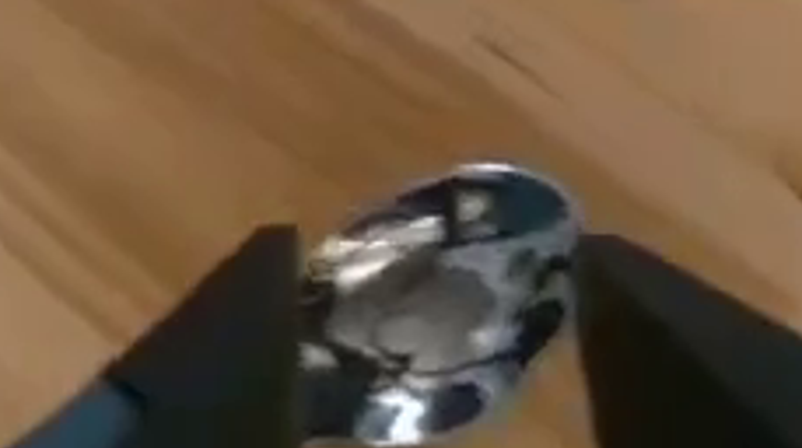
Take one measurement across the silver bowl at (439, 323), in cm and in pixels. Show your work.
Physical size ≈ 3.9 cm
Opposite edges: (441, 176), (441, 439)
Apparent size = 439 - 176 = 263 px
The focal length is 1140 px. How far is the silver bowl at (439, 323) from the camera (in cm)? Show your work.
Distance from the camera = focal length * physical size / apparent size = 1140 * 3.9 / 263 = 16.9 cm
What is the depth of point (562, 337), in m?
0.175
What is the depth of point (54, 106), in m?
0.174
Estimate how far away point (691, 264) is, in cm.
17.4
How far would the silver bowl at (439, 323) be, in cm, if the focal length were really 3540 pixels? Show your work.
Distance from the camera = focal length * physical size / apparent size = 3540 * 3.9 / 263 = 52.5 cm
